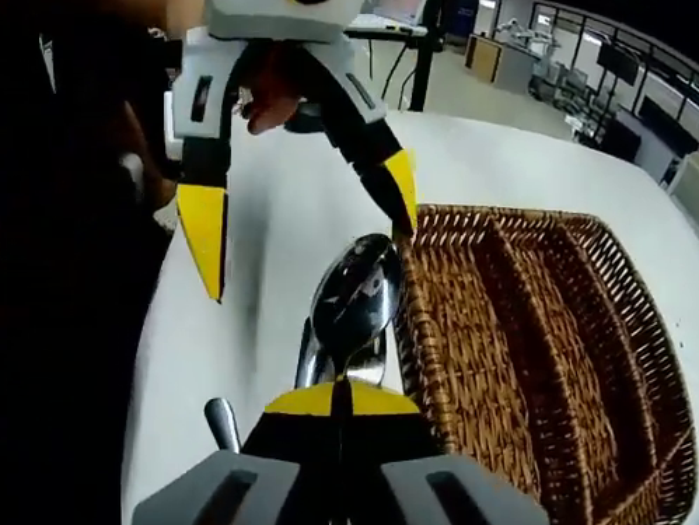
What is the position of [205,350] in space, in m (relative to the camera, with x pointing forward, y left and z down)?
(0.172, 0.094, 0.059)

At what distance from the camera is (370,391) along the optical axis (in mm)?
100

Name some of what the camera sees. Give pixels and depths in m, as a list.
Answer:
- spoon (353, 291): 0.125 m

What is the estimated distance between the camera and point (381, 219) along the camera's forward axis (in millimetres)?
254

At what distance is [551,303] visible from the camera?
0.197 meters

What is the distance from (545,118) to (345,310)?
3959mm

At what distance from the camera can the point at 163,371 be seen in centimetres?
15.9

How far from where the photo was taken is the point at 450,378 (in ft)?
0.536

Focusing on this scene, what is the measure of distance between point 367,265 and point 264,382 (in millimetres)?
99

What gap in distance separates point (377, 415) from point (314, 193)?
0.224 meters

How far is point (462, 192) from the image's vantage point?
28.5 cm

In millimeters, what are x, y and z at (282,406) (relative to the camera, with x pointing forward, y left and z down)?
(86, 21, 47)

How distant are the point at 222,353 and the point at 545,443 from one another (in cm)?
21.1

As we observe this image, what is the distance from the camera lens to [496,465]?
0.126 m

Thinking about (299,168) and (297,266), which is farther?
(299,168)

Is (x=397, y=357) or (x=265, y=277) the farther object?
(x=265, y=277)

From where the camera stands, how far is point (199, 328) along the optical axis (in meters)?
0.182

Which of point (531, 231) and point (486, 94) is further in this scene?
point (486, 94)
